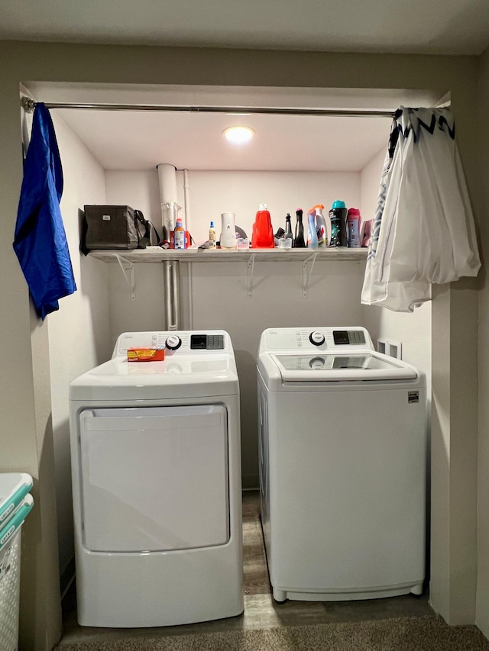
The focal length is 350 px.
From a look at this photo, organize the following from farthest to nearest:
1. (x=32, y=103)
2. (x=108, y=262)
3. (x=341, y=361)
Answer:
(x=108, y=262)
(x=341, y=361)
(x=32, y=103)

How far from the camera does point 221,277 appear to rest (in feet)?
8.47

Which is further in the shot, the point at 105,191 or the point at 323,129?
the point at 105,191

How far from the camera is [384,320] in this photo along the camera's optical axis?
2.33 meters

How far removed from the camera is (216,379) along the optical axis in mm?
1408

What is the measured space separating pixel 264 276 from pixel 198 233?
0.58 metres

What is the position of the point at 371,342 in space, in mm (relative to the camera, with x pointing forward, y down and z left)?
(2312, 111, -842)

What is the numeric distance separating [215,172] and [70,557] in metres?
2.54

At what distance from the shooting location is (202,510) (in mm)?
1419

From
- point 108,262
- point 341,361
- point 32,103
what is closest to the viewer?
point 32,103

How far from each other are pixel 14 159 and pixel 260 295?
5.51 ft

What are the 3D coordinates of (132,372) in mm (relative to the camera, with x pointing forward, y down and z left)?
(1543, 209, 494)

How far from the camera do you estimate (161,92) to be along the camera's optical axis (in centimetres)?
136

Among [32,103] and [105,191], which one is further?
[105,191]

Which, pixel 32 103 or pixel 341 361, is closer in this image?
pixel 32 103

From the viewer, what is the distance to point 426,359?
181 cm

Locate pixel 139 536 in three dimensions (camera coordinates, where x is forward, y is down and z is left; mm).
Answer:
(1411, 852, 424)

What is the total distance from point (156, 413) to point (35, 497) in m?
0.56

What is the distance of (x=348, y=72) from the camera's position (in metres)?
1.37

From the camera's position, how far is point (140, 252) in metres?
2.07

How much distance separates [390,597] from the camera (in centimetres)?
160

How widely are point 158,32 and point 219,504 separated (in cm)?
180

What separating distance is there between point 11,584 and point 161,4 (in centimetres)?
197
